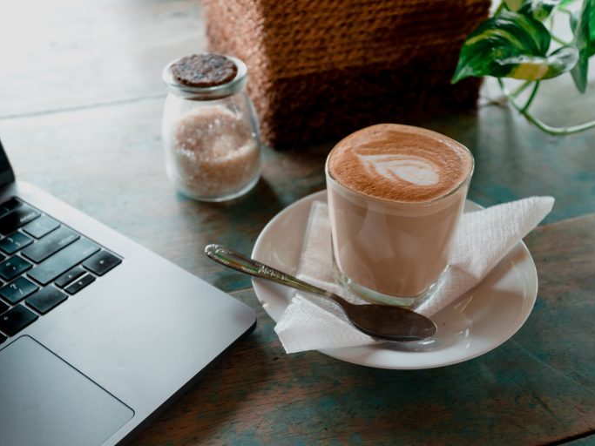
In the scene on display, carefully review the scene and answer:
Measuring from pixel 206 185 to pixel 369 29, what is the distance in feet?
0.83

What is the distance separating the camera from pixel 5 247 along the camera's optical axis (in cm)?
53

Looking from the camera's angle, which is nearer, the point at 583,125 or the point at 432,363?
the point at 432,363

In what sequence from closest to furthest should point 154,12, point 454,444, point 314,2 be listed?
point 454,444 → point 314,2 → point 154,12

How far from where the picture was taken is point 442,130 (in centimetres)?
74

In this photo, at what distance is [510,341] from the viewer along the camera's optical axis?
48 centimetres

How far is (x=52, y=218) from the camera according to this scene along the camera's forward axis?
57cm

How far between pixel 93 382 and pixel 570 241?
0.44 metres

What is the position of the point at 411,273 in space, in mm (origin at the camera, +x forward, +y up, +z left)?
(480, -41, -93)

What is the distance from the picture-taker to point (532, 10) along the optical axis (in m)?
0.64

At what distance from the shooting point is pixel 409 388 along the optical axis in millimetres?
442

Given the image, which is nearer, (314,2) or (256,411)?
(256,411)

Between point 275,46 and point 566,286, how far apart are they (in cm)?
38

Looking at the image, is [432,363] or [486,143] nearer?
[432,363]

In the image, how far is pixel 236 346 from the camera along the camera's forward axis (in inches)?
18.5

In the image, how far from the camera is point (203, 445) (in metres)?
0.41

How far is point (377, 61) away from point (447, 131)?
0.41ft

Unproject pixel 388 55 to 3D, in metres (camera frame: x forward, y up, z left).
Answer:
(0.69, 0.20, -0.11)

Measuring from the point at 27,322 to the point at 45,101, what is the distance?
441 mm

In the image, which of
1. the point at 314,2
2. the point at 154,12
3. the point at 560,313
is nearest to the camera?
the point at 560,313

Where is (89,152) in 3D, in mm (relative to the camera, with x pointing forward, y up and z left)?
(721, 85, 252)

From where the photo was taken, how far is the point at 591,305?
1.65 ft

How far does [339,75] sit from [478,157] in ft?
0.62
